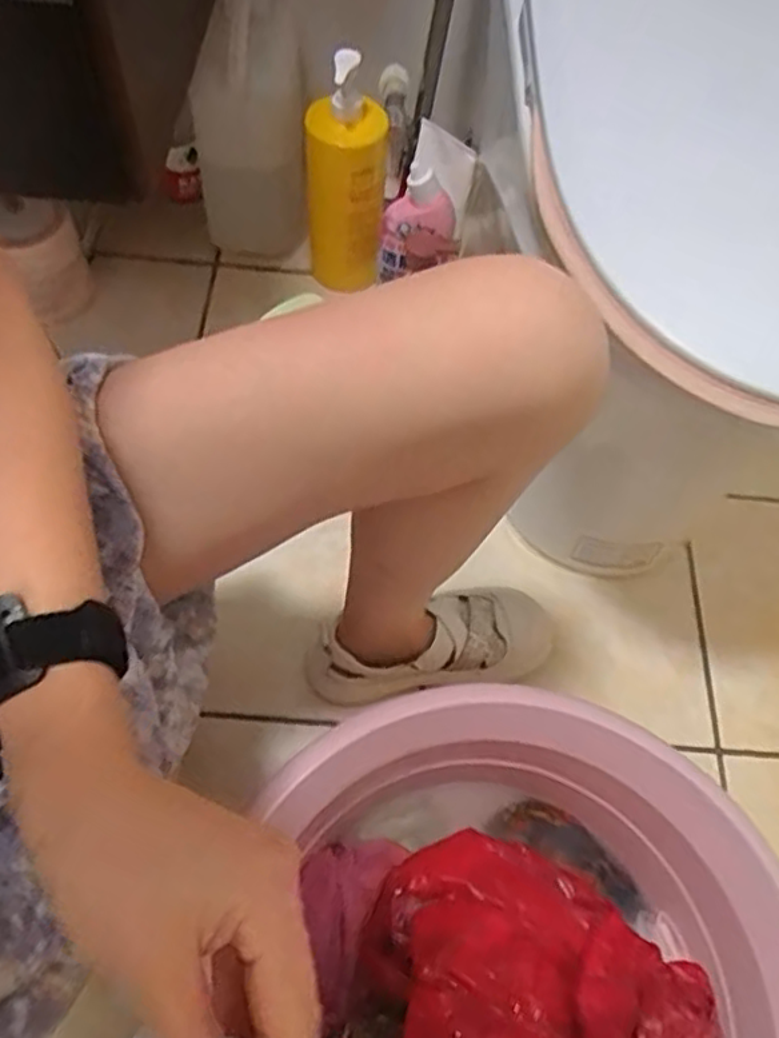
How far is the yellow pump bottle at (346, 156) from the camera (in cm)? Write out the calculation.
Opposite edges: (346, 49), (346, 291)
Real span ≈ 29.9 cm
Apparent span = 291 - 49 = 242 px
Focal length ≈ 760 px
Distance = focal length × real span / apparent span = 760 × 29.9 / 242 = 93.9 cm
